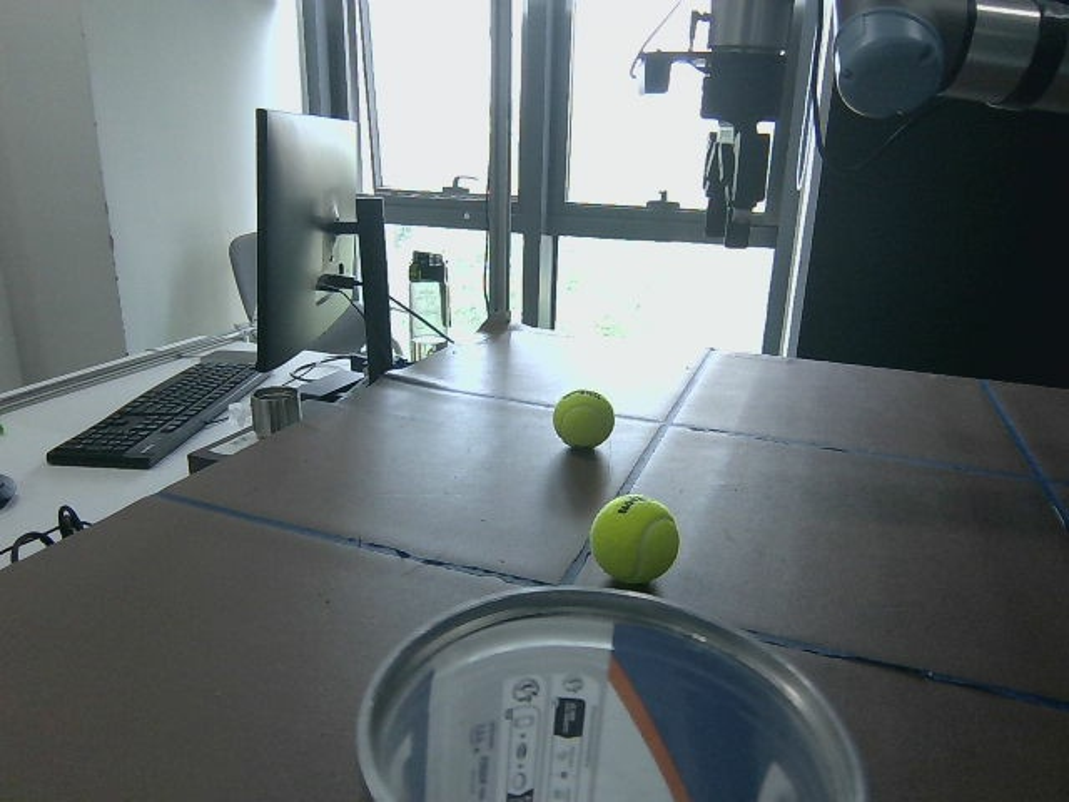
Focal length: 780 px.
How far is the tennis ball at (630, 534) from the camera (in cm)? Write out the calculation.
Real size: about 6.5 cm
Edges: (603, 507), (666, 569)
Size in the image = sqrt((666 - 603)^2 + (569 - 507)^2) = 88 px
Depth = focal length * real size / size in the image = 780 * 6.5 / 88 = 57.6 cm
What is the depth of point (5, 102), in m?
2.06
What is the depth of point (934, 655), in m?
0.52
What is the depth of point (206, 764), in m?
0.41
